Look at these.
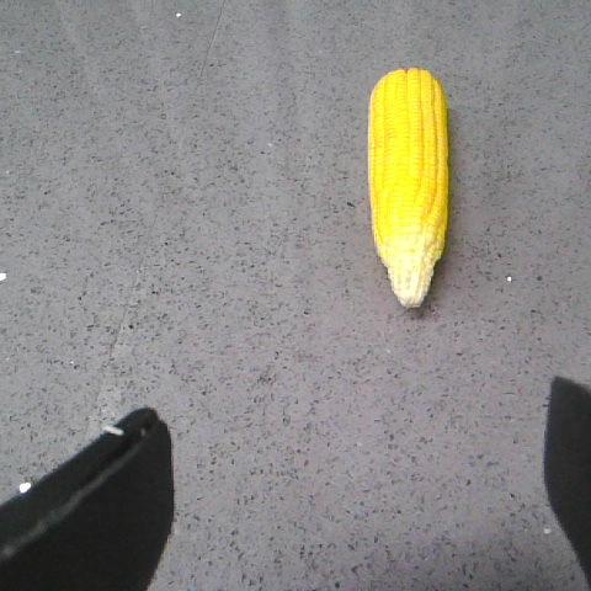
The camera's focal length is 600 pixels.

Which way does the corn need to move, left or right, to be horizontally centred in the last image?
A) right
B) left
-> B)
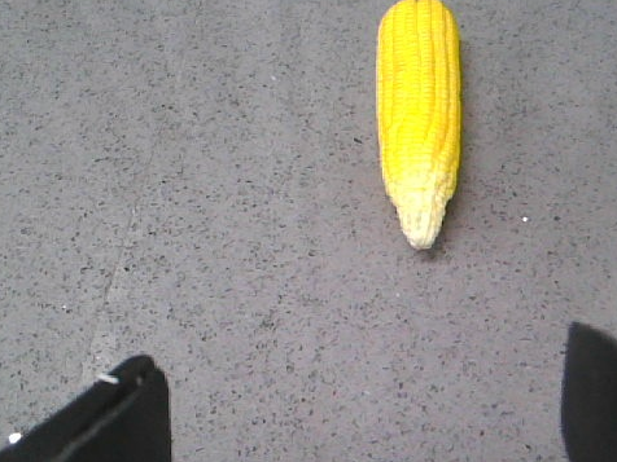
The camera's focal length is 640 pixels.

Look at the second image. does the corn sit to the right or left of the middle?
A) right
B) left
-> A)
